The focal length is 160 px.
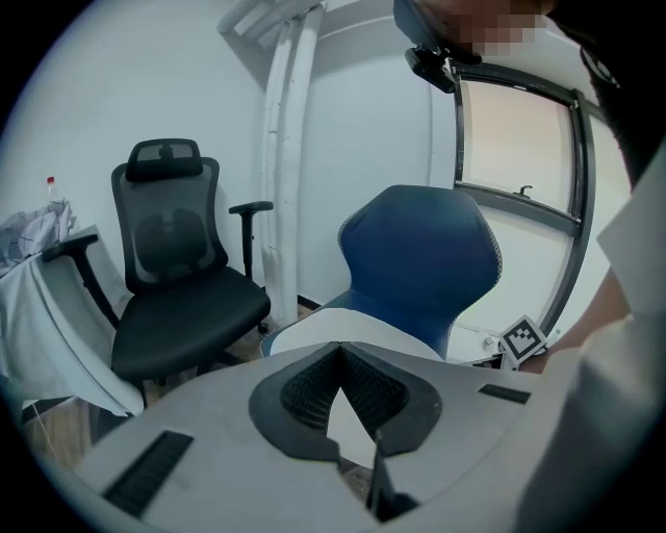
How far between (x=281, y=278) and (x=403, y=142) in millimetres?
838

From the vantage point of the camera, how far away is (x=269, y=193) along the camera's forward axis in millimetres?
680

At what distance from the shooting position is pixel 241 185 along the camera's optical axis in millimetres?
815

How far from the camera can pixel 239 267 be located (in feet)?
3.138

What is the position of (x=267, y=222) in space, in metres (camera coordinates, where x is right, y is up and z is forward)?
(-0.333, 0.220, 0.730)

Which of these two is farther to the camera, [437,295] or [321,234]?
[321,234]

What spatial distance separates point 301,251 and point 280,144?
59.6cm

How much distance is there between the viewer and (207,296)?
45.0 centimetres

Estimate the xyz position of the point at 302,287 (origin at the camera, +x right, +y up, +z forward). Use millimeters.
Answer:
(-224, -147, 1055)

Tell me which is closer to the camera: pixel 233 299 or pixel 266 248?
pixel 233 299

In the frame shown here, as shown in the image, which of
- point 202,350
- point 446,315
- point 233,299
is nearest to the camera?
point 202,350

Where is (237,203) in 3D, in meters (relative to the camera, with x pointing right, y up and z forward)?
(-0.591, 0.383, 0.830)

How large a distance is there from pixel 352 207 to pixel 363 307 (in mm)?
467

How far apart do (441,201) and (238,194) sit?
1.019 metres

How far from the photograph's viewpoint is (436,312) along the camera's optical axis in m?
0.399

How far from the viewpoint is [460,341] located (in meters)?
0.726

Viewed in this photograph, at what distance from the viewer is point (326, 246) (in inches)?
33.77

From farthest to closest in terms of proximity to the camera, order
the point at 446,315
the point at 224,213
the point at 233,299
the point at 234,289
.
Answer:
the point at 224,213
the point at 234,289
the point at 233,299
the point at 446,315

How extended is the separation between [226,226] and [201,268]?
1.065 ft

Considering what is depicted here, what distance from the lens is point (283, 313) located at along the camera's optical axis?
0.868 m

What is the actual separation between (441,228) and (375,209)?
8.25 inches

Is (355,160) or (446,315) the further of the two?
(355,160)

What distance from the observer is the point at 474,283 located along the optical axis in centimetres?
31.3
